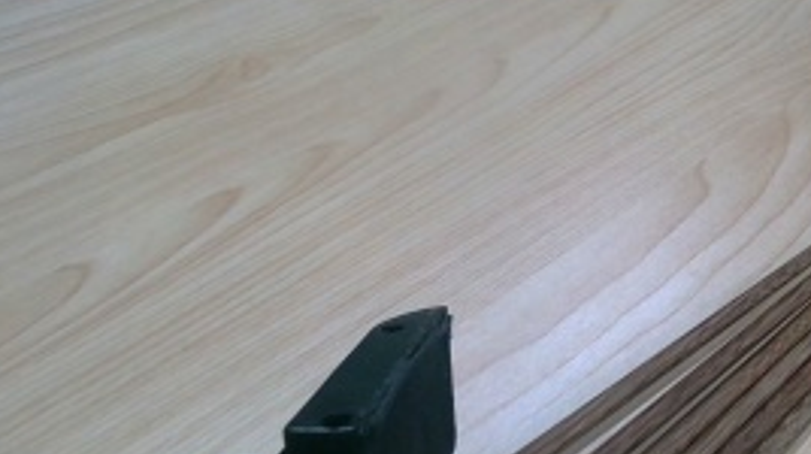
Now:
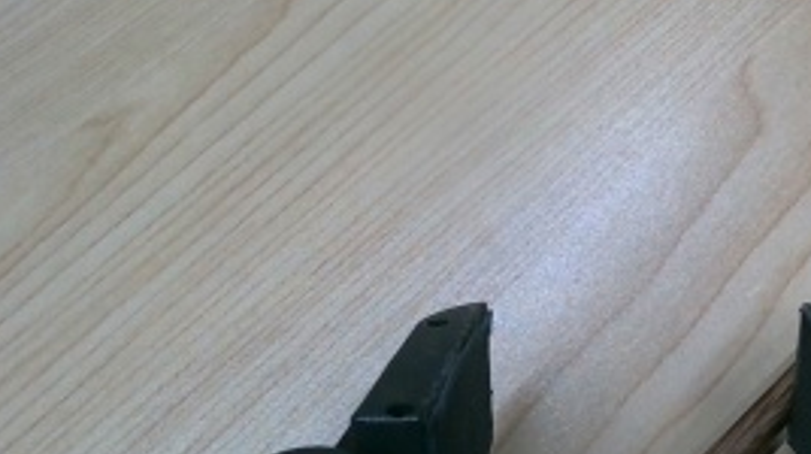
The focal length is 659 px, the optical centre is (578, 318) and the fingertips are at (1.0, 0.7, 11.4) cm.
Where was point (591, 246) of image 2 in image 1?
[581, 259]
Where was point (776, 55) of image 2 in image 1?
[719, 160]
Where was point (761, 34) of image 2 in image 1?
[711, 149]
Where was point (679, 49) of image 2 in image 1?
[665, 150]
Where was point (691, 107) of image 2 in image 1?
[669, 180]
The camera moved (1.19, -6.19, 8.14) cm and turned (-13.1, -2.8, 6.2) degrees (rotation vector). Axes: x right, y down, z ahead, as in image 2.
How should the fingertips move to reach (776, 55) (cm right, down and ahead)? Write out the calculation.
Same point in image 1: (719, 160)
Lens distortion: small
Without the rotation = (719, 160) rotated by (13.1, 2.8, -6.2) degrees = (739, -33)
Parallax in y = -33 - 55 = -88 px
Pixels from centre = -33 - 318 = -351 px
Depth = (focal length * move down - pixels from centre * move ahead) / parallax = (659 * (-6.19) - (-351) * 8.14) / (-88) = (-4079.21 - (-2857.14)) / (-88) = -1222.07 / (-88) = 13.9 cm
Right of the camera = (x - centre x) * depth / focal length = (776 - 578) * 13.9 / 659 = 4.2 cm
Down from the camera = (y - centre y) * depth / focal length = (55 - 318) * 13.9 / 659 = -5.5 cm
From the fingertips = (right, down, depth) - fingertips = (4.2, -5.5, 13.9) - (1.0, 0.7, 11.4) = (3.2, -6.2, 2.5) cm
Between the fingers? no
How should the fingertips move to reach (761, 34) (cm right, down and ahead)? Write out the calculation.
Same point in image 1: (711, 149)
Lens distortion: small
Without the rotation = (711, 149) rotated by (13.1, 2.8, -6.2) degrees = (729, -45)
Parallax in y = -45 - 34 = -79 px
Pixels from centre = -45 - 318 = -363 px
Depth = (focal length * move down - pixels from centre * move ahead) / parallax = (659 * (-6.19) - (-363) * 8.14) / (-79) = (-4079.21 - (-2954.82)) / (-79) = -1124.39 / (-79) = 14.2 cm
Right of the camera = (x - centre x) * depth / focal length = (761 - 578) * 14.2 / 659 = 3.9 cm
Down from the camera = (y - centre y) * depth / focal length = (34 - 318) * 14.2 / 659 = -6.1 cm
From the fingertips = (right, down, depth) - fingertips = (3.9, -6.1, 14.2) - (1.0, 0.7, 11.4) = (2.9, -6.8, 2.8) cm
Between the fingers? no
